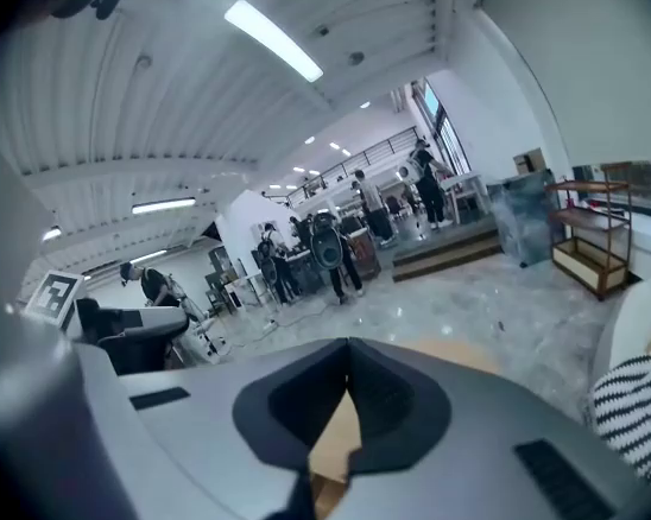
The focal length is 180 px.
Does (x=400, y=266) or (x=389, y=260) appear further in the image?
(x=389, y=260)

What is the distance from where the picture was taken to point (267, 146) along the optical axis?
9.439 ft

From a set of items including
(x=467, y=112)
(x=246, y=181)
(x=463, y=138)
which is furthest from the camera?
(x=246, y=181)

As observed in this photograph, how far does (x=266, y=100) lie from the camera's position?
5.835 ft

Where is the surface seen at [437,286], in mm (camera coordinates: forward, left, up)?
(1634, -1153, -291)

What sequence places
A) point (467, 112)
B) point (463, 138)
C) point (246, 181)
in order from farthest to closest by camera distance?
point (246, 181)
point (463, 138)
point (467, 112)

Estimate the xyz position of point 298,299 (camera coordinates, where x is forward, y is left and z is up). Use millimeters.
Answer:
(3350, 506, -747)

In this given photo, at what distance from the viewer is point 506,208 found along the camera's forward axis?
1090 millimetres

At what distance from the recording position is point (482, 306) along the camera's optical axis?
1.049 metres

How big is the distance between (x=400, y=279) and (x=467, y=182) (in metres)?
1.877

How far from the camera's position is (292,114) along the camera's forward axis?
7.385 ft

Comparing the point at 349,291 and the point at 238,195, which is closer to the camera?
the point at 349,291

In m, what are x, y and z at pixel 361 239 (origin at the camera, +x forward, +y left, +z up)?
(2.652, -0.546, 0.314)

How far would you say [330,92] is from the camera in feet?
6.517

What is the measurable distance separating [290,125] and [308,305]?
2956 millimetres

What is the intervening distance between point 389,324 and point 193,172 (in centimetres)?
337.6

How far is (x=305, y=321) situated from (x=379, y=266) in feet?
4.682

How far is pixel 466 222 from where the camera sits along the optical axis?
7.513 feet

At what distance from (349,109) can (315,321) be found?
308.7 cm

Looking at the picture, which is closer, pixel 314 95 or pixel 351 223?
pixel 314 95

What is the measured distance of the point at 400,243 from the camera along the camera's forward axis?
2928mm

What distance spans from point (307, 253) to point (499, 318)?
9.704ft

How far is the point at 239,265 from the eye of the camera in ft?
14.994
